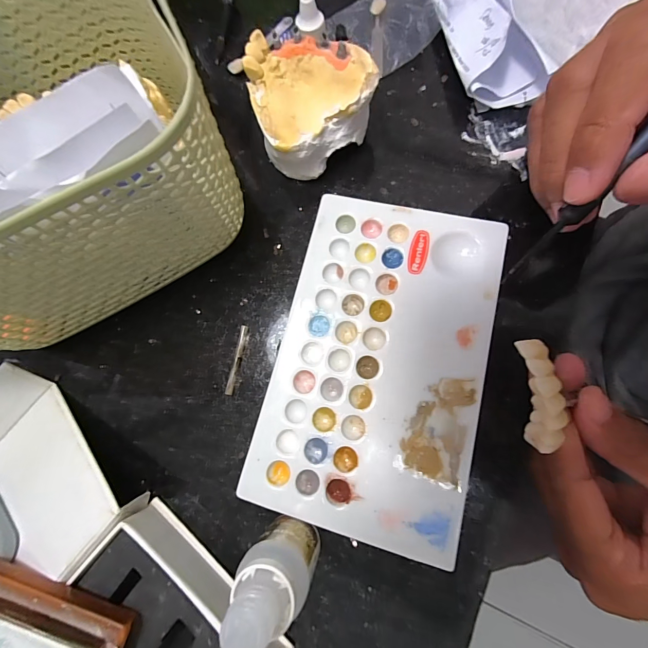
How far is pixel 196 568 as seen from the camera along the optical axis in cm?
14.1

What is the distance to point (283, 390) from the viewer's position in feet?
0.52

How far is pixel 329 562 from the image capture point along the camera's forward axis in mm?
147

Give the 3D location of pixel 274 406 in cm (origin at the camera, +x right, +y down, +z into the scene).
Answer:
(-2.3, 3.8, 15.6)

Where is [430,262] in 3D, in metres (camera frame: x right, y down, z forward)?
(0.052, -0.030, 0.164)

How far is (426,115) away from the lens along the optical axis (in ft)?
0.65

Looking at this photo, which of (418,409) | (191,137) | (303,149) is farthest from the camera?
(303,149)

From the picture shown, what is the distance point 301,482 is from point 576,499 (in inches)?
4.43

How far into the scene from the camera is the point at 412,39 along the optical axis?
202 millimetres

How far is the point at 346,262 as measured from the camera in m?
0.17

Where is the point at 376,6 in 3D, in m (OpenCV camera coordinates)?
(0.033, -0.201, 0.213)

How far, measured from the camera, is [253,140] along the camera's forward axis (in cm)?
20.5

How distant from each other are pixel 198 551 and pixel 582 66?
0.24m

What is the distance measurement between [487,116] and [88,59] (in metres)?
0.21

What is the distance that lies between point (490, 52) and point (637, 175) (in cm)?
11.2

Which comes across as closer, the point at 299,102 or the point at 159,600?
the point at 159,600

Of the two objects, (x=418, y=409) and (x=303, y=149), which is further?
(x=303, y=149)

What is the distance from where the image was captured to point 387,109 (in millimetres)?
200

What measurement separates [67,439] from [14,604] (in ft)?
0.20

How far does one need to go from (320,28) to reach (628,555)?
29.8 cm

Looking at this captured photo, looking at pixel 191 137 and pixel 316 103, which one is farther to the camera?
pixel 316 103

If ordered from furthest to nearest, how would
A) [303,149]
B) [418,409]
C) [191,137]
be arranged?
[303,149] > [418,409] > [191,137]

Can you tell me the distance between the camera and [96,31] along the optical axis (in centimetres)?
16.0
